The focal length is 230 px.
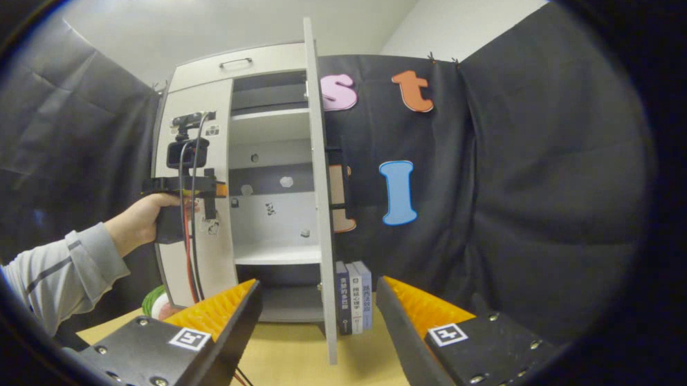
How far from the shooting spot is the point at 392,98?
97.2 cm

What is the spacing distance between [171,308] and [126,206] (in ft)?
2.441

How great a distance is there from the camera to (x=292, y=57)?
576 mm

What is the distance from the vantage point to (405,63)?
99.5cm

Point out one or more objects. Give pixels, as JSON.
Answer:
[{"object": "bench", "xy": [301, 371]}]

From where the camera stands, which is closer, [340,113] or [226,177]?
[226,177]

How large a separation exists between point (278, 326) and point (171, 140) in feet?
2.579

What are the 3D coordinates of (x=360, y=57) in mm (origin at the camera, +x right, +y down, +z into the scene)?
(117, -840, 1003)

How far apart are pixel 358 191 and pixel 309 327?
2.131 ft

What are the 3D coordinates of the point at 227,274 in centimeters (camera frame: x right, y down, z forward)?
(-30.7, 25.8, 50.7)

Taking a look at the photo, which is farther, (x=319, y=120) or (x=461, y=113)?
(x=461, y=113)

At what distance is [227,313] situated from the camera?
9.5cm

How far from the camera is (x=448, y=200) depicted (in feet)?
3.170

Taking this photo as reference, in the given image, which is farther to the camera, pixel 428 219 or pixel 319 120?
pixel 428 219

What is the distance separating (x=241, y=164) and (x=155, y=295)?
2.362 ft

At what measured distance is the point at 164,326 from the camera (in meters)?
0.056

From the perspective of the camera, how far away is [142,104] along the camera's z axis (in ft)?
2.709

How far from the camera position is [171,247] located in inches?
19.63
